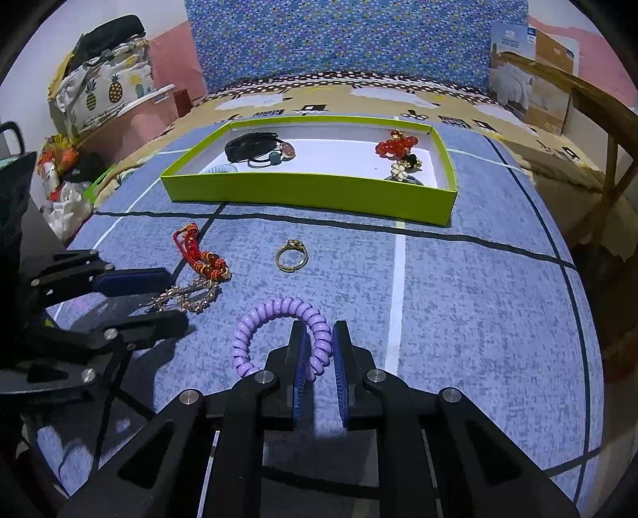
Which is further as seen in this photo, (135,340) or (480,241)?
(480,241)

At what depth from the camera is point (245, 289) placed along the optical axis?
0.149 m

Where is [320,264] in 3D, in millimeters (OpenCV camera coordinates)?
(2, -2, 156)

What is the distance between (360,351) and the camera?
0.096m

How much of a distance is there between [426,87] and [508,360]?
125.9 centimetres

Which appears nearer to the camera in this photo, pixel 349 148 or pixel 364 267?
pixel 364 267

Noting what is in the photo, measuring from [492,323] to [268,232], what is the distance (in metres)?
0.164

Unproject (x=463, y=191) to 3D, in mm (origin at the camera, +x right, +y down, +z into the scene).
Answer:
(139, -73, 197)

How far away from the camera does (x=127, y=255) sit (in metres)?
0.183

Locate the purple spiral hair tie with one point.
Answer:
(279,331)

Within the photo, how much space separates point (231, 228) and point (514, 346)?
8.48 inches

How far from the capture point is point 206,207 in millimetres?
212

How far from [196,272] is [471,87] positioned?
1569 mm

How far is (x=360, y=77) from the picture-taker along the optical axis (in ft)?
3.155

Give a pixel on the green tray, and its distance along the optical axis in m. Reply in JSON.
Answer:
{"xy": [399, 201], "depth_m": 0.165}

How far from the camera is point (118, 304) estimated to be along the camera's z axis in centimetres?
14.7

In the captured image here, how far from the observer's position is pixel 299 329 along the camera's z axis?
110mm

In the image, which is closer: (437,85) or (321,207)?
(321,207)

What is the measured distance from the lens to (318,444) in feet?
0.296
